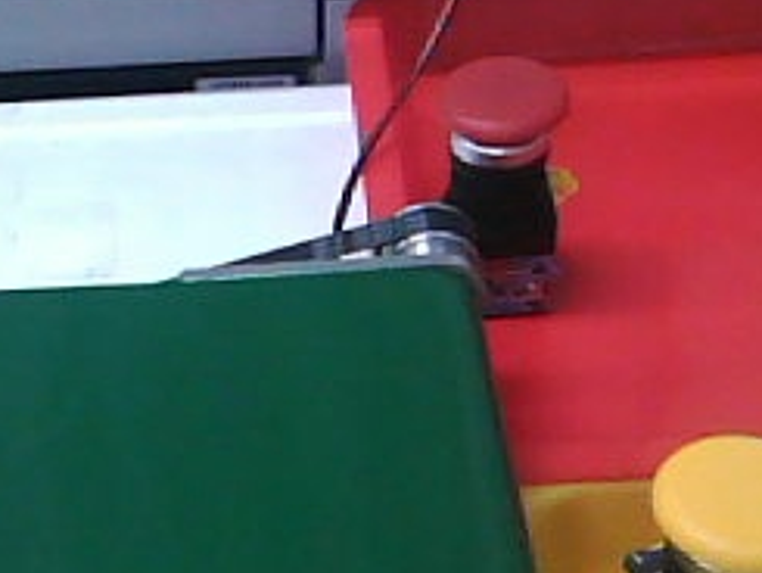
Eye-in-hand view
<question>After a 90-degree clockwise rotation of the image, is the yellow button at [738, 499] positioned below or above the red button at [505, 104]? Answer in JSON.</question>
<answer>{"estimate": "below"}</answer>
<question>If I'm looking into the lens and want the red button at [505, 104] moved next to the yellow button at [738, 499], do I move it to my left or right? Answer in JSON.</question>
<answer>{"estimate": "left"}</answer>
